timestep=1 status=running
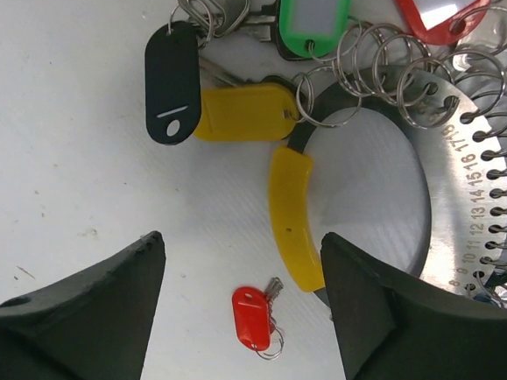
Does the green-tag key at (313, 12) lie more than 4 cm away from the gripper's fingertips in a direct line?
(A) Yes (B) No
(A) Yes

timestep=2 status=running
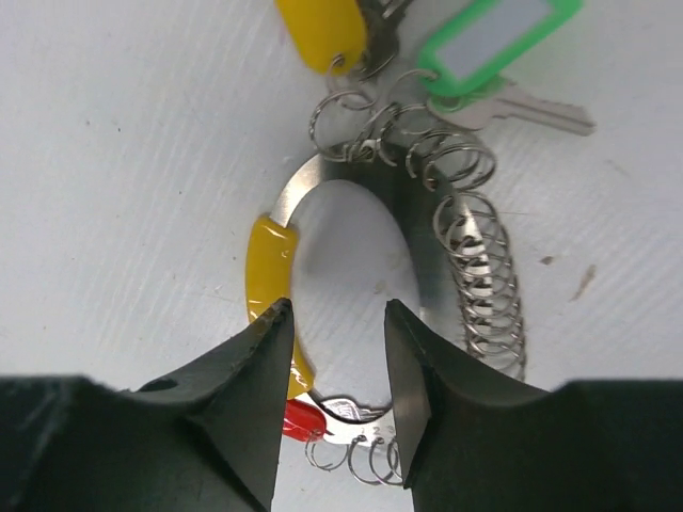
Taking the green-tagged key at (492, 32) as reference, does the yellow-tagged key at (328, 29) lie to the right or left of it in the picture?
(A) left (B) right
(A) left

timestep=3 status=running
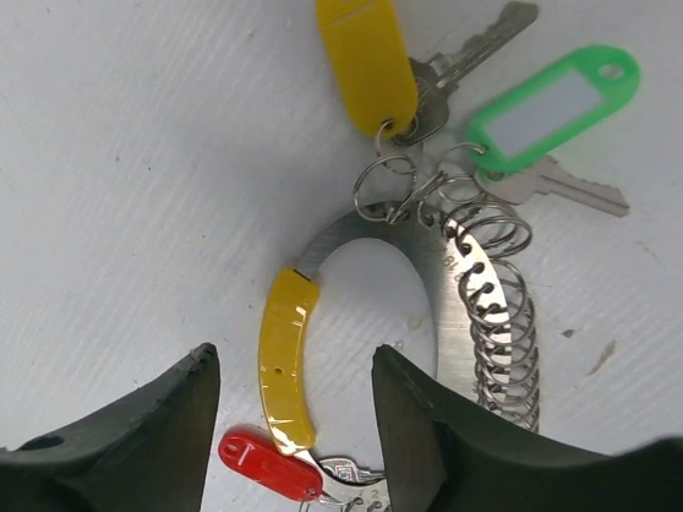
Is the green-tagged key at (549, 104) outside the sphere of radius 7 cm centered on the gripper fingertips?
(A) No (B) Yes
(B) Yes

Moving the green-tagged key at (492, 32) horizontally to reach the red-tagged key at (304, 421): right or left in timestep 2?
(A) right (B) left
(B) left

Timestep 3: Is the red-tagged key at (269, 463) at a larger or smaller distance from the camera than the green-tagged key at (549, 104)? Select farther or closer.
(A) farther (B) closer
(A) farther

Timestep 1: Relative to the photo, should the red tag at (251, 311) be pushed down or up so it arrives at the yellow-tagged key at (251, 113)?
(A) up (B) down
(A) up

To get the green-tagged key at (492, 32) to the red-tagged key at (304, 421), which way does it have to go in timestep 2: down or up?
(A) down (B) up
(A) down

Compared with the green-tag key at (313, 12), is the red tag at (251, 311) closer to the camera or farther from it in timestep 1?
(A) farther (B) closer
(A) farther

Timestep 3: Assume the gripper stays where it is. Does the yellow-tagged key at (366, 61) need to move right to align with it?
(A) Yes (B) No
(B) No

